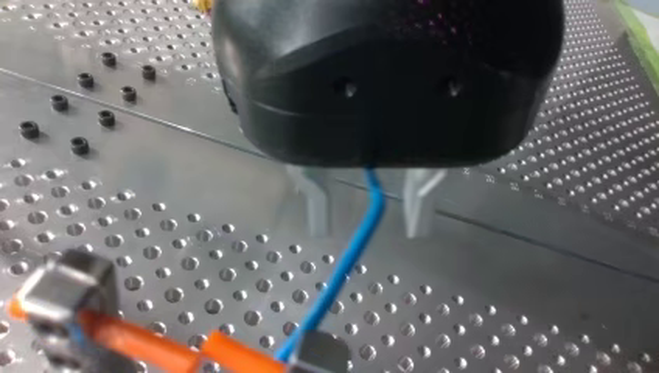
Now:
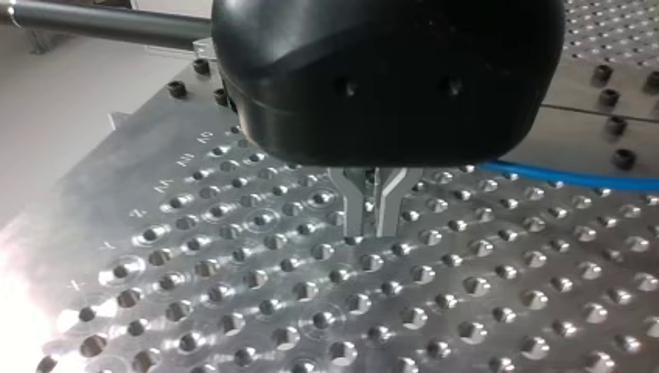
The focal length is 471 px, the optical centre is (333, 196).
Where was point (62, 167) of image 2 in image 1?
out of view
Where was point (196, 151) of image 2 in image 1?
out of view
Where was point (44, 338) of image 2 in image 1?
out of view
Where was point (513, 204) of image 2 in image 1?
out of view
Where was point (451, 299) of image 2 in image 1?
out of view
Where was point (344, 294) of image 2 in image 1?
out of view
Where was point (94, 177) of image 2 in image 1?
out of view
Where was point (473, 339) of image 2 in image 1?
out of view
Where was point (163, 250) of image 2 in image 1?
out of view
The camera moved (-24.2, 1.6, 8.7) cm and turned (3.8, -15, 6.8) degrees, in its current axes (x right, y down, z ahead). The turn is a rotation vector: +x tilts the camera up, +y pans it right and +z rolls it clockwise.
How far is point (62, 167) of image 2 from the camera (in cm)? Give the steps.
In image 1: out of view, so can't triangulate
Depth by eye ~ 133.6 cm
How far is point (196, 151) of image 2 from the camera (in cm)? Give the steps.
In image 1: out of view, so can't triangulate
Depth by eye ~ 24.5 cm
